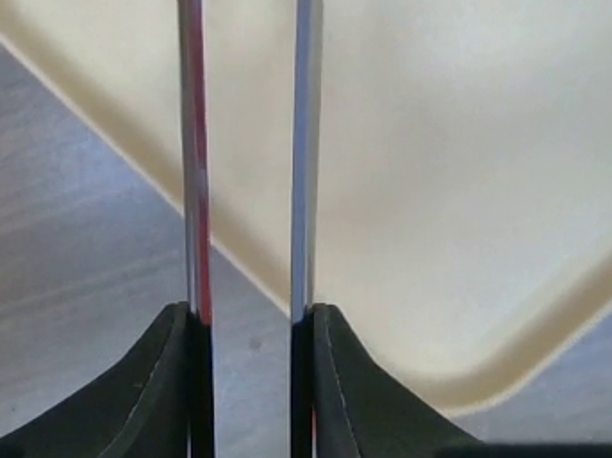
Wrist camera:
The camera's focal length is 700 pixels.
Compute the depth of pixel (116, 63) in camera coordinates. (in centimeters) It's roughly 21.5 cm from the lens.
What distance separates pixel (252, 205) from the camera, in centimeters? About 22.2 cm.
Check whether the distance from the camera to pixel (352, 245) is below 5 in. no
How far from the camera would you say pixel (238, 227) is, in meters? Around 0.223 m.
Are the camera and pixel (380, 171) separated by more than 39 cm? no
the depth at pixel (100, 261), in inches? Roughly 9.1 in from the viewpoint.
